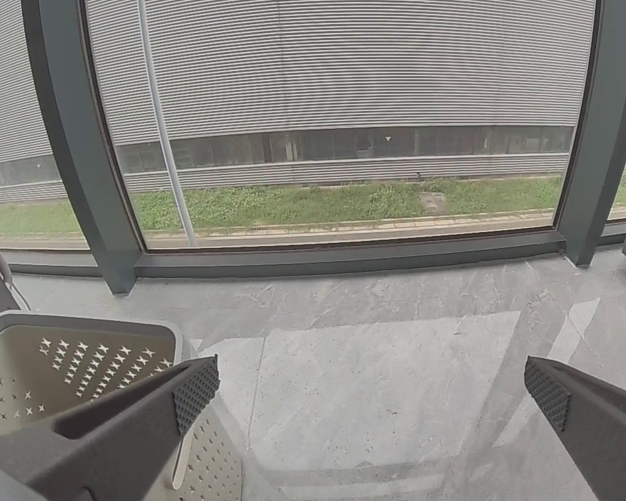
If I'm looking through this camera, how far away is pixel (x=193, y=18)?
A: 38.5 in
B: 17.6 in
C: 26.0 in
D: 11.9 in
C
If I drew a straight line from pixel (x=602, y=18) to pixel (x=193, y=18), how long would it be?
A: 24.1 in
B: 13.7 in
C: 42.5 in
C
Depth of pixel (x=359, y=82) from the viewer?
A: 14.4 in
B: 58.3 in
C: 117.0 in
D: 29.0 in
D
